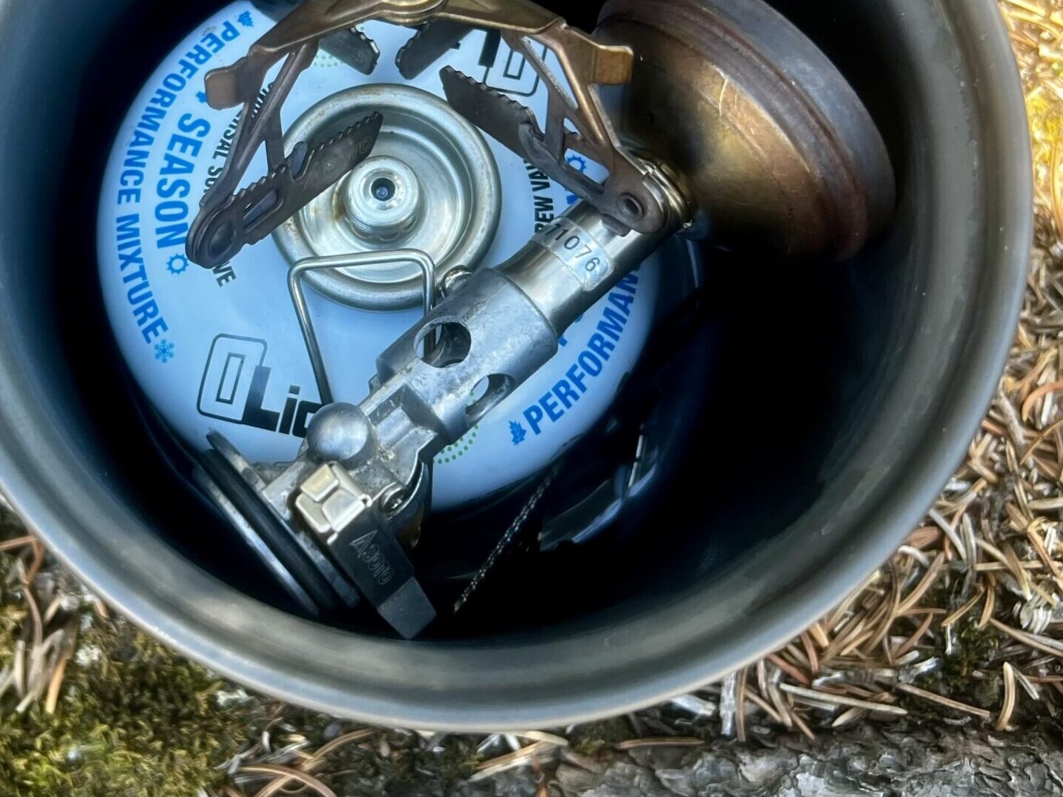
### What's the length of the vector from the blue and white fuel canister @ (x=354, y=308) to the pot rim @ (x=227, y=608) in m?
About 0.073 m apart.

### Where along the depth axis is the spot at (x=722, y=365), counting from the camera in m?
That's 0.286 m.

### Is the separation between the blue and white fuel canister and the camera under 0.2 m? Return a boolean.
False

### Depth reading at the pot rim in m?
I'd say 0.218 m.

### What's the range from the camera to the spot at (x=693, y=432) in m?
Its depth is about 0.281 m.

### Based on this photo, what's the distance between the spot at (x=722, y=365) and the spot at (x=649, y=465) in m?
Straight line: 0.020 m.

